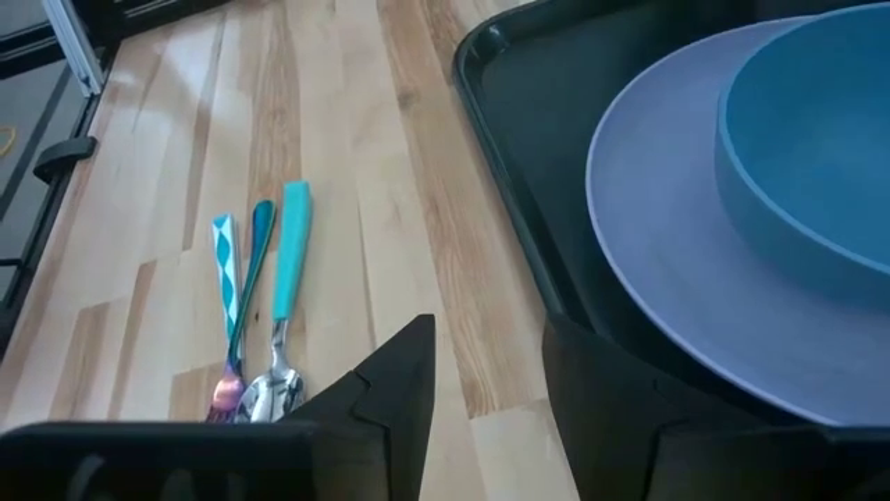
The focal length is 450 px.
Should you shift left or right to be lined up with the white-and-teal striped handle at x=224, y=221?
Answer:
left
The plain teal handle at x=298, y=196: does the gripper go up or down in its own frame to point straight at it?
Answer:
down
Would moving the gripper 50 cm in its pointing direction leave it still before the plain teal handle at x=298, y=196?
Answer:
No
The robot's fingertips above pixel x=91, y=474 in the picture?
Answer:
Yes
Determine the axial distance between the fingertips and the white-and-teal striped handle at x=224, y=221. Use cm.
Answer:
22.7
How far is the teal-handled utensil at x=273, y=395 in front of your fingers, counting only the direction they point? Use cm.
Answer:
11.6
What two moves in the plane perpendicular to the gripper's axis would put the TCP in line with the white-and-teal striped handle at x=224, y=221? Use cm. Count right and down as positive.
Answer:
[-17.6, +3.9]
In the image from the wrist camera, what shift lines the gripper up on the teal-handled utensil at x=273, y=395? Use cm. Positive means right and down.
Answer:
[-10.9, +10.9]
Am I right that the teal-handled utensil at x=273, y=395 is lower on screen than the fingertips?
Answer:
Yes
